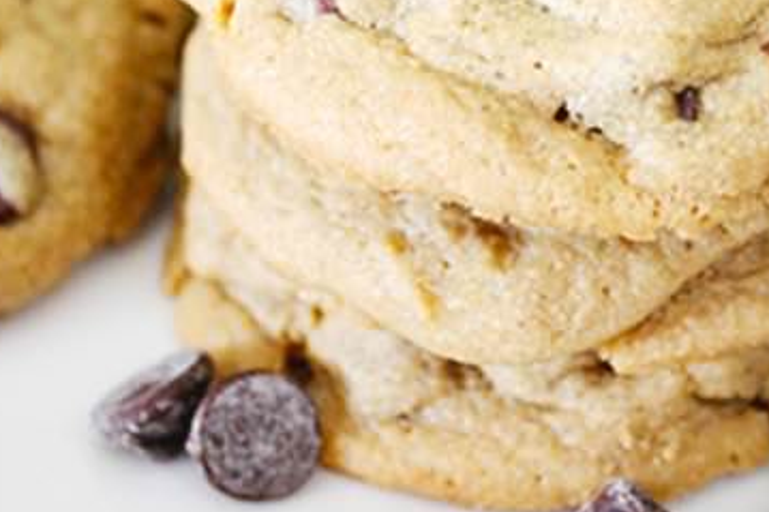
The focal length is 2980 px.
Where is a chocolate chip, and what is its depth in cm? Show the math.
Pixel: (255, 435)
Edges: (206, 397), (309, 478)
Span in pixels = sqrt((309 - 206)**2 + (478 - 397)**2) = 131 px
True span ~ 1.1 cm
Distance = focal length * true span / span in pixels = 2980 * 1.1 / 131 = 25.0 cm
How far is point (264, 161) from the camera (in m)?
0.245
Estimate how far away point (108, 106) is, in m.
0.265
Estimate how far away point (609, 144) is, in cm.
22.8
